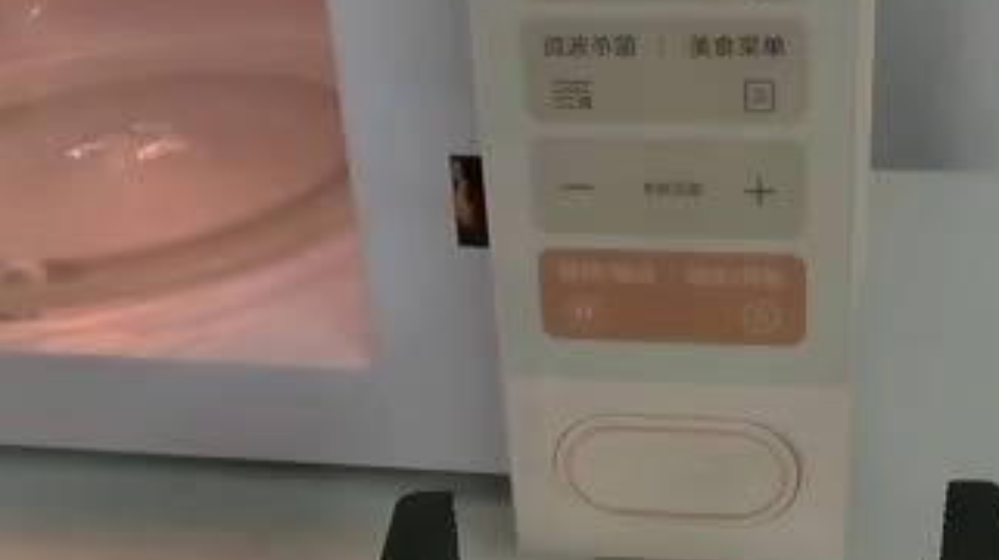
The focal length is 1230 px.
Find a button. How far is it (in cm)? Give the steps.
Pixel: (627, 465)
Endpoints: (557, 458), (799, 476)
Apparent size = √((799 − 557)² + (476 − 458)²) = 243 px
True size ≈ 5.7 cm
Distance = focal length × true size / apparent size = 1230 × 5.7 / 243 = 28.9 cm
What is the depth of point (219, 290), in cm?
37.0
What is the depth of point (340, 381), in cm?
32.4
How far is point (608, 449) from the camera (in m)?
0.290
